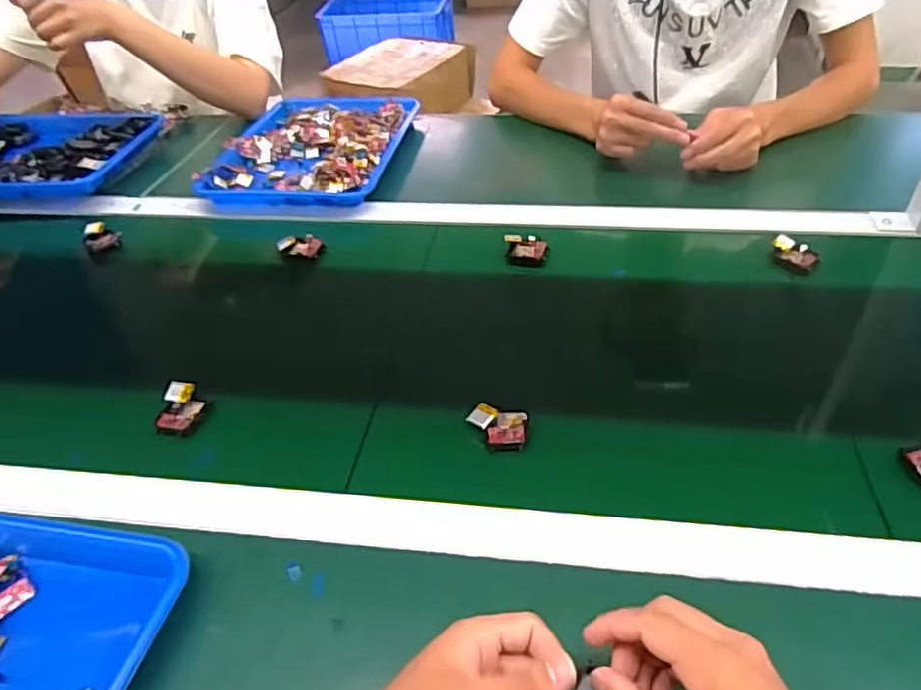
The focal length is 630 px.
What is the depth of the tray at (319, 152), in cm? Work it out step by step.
Edge pixels: (193, 189), (416, 104)
True size ≈ 36.2 cm
Size in pixels = √((416 − 193)² + (189 − 104)²) = 239 px
Depth = focal length × true size / size in pixels = 630 × 36.2 / 239 = 95.4 cm
